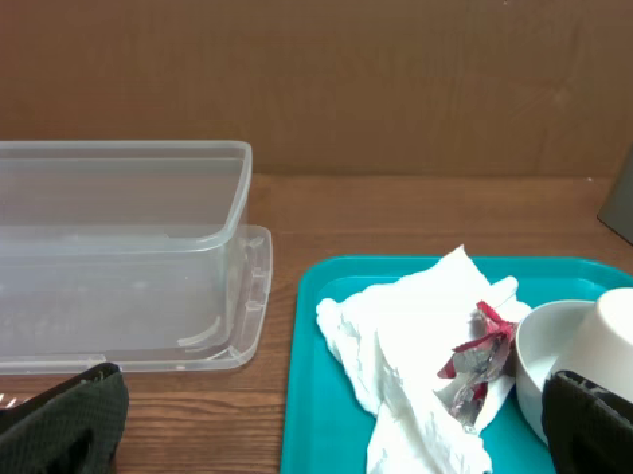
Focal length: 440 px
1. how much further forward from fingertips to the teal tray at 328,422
4.7 in
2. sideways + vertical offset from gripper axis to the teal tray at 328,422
left 0.2 in, then down 5.9 in
